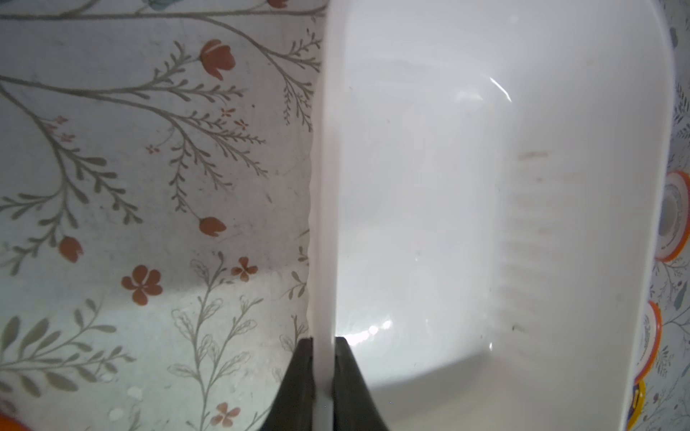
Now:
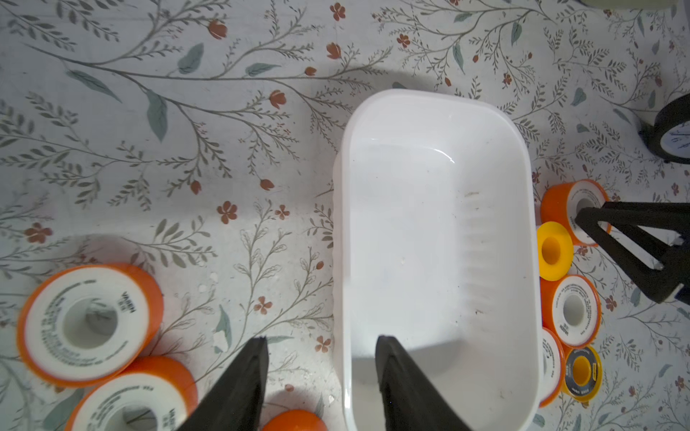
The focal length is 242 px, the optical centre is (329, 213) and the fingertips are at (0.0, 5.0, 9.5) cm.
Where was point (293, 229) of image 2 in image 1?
[264, 294]
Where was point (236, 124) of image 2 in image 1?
[137, 117]
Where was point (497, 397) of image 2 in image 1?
out of view
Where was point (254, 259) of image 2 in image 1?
[202, 352]
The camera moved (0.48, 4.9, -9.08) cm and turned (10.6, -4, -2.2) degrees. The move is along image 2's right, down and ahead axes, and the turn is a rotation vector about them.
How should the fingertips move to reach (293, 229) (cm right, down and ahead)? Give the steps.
In image 1: (264, 294)
Lens distortion: small
Corrected for the turn = (264, 294) rotated by (-10.6, 4, 2.2) degrees = (273, 343)
Disparity in y = 343 - 229 = 114 px
Pixels from centre = 343 - 213 = 130 px
Depth = (focal length × move down - pixels from centre × move ahead) / disparity = (242 × 4.9 - 130 × (-9.08)) / 114 = (1185.8 - (-1180.4)) / 114 = 2366.2 / 114 = 20.8 cm
Right of the camera = (x - centre x) × depth / focal length = (293 - 329) × 20.8 / 242 = -3.1 cm
Down from the camera = (y - centre y) × depth / focal length = (229 - 213) × 20.8 / 242 = 1.4 cm
From the fingertips = (right, down, depth) - fingertips = (-3.1, 1.4, 20.8) - (0.0, 5.0, 9.5) = (-3.1, -3.6, 11.3) cm
Would closing now pinch that exact spot? no
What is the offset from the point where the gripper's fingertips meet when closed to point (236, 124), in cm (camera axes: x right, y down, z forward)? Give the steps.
In image 1: (137, 117)
Lens distortion: small
Corrected for the turn = (137, 117) rotated by (-10.6, 4, 2.2) degrees = (175, 163)
Disparity in x = 175 - 236 = -61 px
Pixels from centre = 175 - 329 = -154 px
Depth = (focal length × move right - pixels from centre × move ahead) / disparity = (242 × 0.48 - (-154) × (-9.08)) / (-61) = (116.16 - 1398.32) / (-61) = -1282.16 / (-61) = 21.0 cm
Right of the camera ≈ -8.0 cm
Down from the camera ≈ -7.2 cm
From the fingertips = (right, down, depth) - fingertips = (-8.0, -7.2, 21.0) - (0.0, 5.0, 9.5) = (-8.0, -12.2, 11.5) cm
Would closing now pinch that exact spot? no
